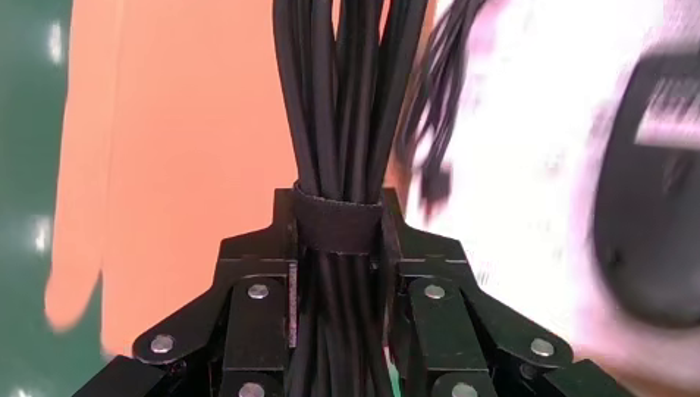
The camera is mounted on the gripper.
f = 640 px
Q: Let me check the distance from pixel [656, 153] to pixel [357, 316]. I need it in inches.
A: About 6.5 in
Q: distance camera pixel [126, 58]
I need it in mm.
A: About 462 mm
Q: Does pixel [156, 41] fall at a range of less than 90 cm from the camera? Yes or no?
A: Yes
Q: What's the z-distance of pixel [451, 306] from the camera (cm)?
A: About 11.9 cm
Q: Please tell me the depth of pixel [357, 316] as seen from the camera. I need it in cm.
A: About 14.9 cm
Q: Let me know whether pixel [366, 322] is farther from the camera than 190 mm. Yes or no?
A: No
